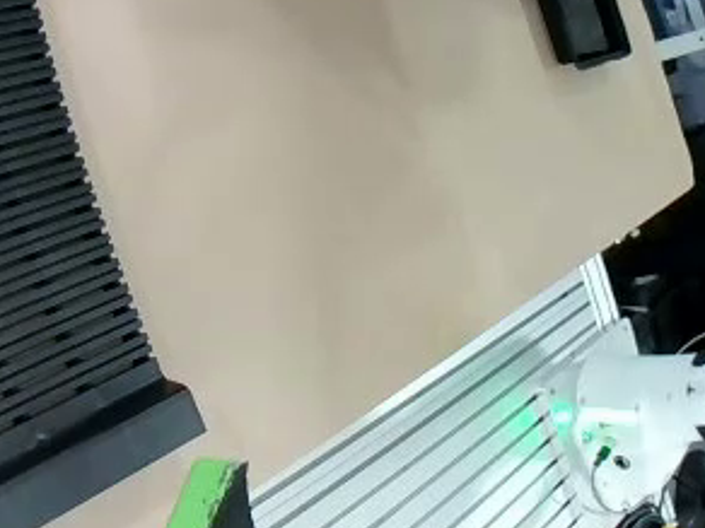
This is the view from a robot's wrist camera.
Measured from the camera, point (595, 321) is 116 cm away.
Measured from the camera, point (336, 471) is 82 cm away.
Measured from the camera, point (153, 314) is 55 cm away.
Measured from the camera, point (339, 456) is 83 cm away.
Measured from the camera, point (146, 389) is 51 cm away.
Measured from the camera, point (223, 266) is 59 cm away.
